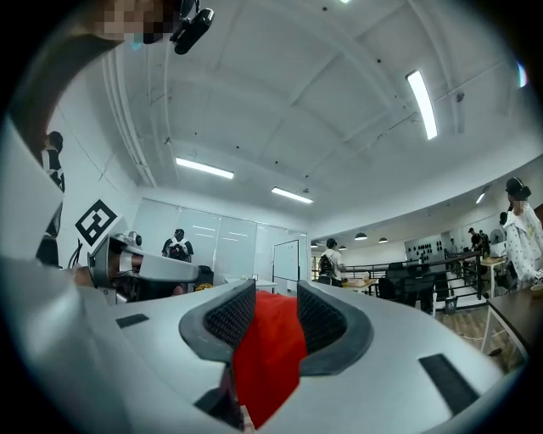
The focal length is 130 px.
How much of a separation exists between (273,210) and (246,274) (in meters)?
2.321

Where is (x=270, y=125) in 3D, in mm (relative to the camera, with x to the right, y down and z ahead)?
(-61, -2010, 2442)

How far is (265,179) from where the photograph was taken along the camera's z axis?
389.9 cm

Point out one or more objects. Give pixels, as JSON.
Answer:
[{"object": "garment", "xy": [267, 347]}]

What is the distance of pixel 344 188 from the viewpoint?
13.244 feet

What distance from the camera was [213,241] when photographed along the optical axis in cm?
336.5

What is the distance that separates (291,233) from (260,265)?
1.645 metres

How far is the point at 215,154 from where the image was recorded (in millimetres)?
3034

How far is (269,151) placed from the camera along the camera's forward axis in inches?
123.02

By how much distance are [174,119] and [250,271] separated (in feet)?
14.826

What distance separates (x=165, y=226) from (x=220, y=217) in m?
1.555

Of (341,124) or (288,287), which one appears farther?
(288,287)

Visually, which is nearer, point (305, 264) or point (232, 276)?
point (232, 276)

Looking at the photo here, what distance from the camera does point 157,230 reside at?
8.805ft

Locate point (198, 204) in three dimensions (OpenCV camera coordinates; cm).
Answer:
(-213.5, -36.0, 339.1)

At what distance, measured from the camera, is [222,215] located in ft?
12.037

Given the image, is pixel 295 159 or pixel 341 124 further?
pixel 295 159

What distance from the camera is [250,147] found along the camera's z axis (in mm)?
3040
